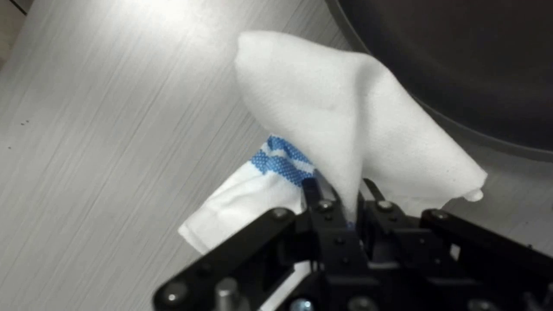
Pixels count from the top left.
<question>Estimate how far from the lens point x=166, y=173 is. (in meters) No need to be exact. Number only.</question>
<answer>0.25</answer>
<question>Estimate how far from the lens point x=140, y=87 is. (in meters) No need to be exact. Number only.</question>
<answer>0.24</answer>
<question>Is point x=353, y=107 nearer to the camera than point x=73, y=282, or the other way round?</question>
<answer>point x=353, y=107</answer>
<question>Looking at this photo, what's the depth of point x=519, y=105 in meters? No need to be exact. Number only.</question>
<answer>0.21</answer>
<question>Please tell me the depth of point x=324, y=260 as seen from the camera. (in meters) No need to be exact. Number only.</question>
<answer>0.09</answer>
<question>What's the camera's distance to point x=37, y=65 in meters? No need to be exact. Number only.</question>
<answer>0.24</answer>
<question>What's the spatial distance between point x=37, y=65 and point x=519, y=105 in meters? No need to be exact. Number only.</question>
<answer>0.34</answer>
